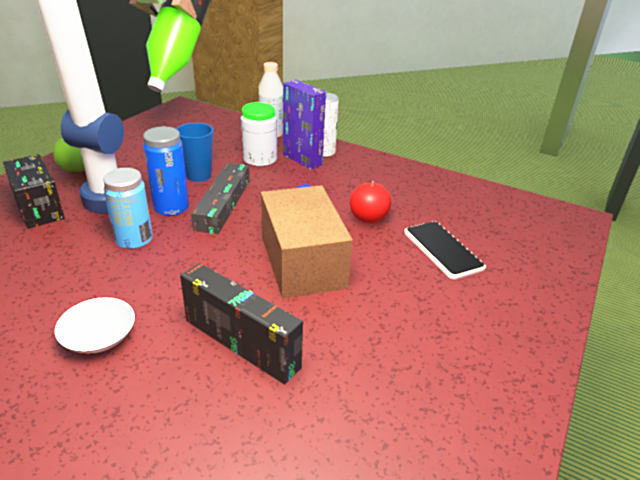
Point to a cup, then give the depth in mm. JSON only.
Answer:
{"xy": [197, 150], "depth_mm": 1063}

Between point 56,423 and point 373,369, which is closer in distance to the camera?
point 56,423

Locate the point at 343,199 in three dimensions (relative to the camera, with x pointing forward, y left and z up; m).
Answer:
(1.080, -0.047, 0.081)

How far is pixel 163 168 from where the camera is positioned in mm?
942

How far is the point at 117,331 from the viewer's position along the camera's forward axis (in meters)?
0.757

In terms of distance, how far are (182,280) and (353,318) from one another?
0.254 meters

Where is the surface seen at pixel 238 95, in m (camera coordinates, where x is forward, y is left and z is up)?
(3.289, 0.496, 0.879)

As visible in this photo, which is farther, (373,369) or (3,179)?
(3,179)

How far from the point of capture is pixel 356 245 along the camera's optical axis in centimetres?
95.4

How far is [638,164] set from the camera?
2.305m

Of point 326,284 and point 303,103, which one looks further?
point 303,103

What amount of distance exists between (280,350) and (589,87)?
407.8 cm

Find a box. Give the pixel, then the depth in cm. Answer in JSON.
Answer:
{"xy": [34, 191], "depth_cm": 92.7}

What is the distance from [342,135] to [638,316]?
178.0 cm

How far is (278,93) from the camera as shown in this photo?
1244 millimetres

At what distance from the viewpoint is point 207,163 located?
109.6cm

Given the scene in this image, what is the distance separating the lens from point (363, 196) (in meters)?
0.972

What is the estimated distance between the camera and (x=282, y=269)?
31.40 inches

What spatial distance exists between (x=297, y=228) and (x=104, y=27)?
1.655 m
